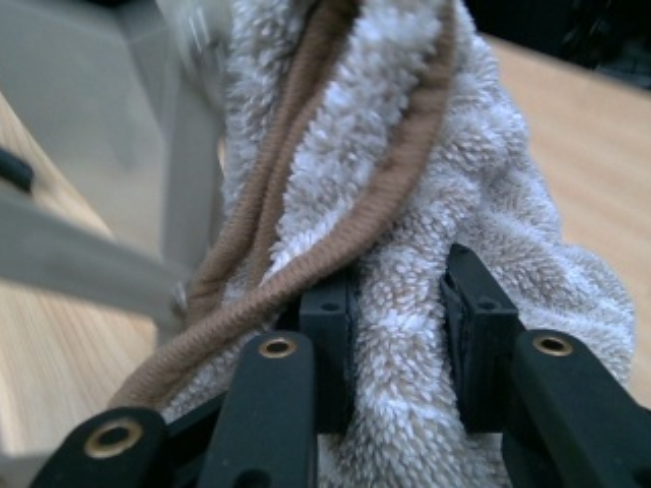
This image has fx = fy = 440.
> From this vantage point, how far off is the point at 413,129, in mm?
approximately 84 mm
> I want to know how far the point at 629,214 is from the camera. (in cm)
approximately 24.4 cm
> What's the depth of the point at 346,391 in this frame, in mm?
approximately 75 mm
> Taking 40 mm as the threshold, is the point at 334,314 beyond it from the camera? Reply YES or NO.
YES
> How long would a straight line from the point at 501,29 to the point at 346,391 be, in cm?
approximately 167.7 cm
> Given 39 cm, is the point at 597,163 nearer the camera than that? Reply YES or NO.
YES
